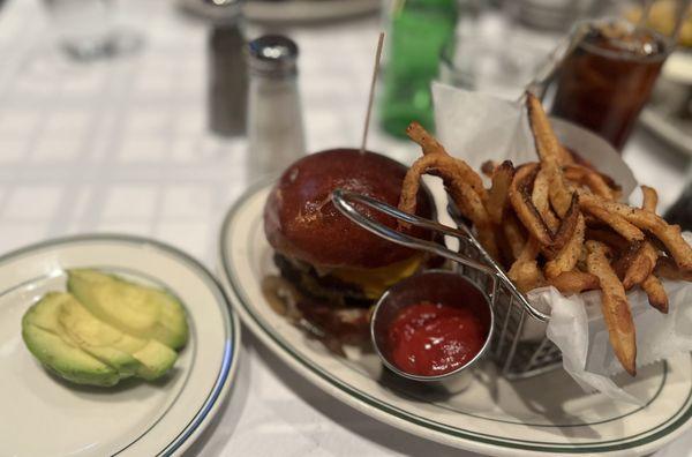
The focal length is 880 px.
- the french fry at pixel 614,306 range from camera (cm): 43.8
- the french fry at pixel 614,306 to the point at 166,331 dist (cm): 24.3
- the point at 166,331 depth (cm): 49.8
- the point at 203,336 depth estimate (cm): 50.8
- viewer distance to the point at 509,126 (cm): 55.8
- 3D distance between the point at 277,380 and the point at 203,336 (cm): 5.1
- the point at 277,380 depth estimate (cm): 51.9
